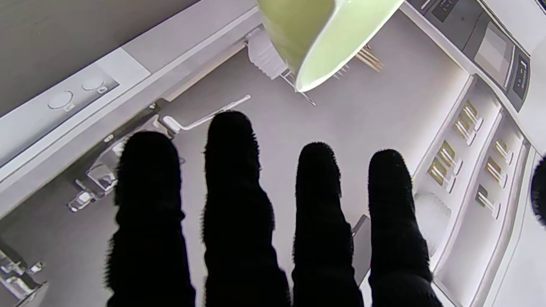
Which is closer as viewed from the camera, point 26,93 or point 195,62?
point 26,93

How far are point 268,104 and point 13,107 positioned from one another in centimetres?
32.0

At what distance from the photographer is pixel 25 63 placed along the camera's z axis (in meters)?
0.358

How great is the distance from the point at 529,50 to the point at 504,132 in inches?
15.75

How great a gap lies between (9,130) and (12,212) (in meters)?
0.100

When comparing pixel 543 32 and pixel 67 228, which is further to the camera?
pixel 543 32

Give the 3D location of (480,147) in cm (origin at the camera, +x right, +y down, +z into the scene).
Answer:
(45.1, -1.3, 66.3)

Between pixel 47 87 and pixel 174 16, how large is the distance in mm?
204

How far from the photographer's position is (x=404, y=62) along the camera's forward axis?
632 millimetres

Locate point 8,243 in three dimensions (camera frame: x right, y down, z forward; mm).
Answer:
(-291, 99, 388)

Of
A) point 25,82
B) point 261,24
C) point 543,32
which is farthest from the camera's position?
point 543,32

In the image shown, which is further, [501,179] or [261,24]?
[501,179]

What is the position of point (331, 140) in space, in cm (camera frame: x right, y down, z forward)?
(9.8, -2.1, 52.6)

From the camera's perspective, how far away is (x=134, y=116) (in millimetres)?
459

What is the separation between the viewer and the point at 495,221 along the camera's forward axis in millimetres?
627

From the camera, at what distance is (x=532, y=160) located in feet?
2.386

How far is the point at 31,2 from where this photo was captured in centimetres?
28.9

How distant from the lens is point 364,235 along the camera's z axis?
487 mm

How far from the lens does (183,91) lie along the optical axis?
0.486 meters

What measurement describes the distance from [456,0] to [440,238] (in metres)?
0.610

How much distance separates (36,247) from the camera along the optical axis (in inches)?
15.45

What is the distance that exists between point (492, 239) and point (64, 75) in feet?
2.522

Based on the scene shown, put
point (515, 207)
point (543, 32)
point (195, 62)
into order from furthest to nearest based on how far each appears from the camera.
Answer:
1. point (543, 32)
2. point (515, 207)
3. point (195, 62)
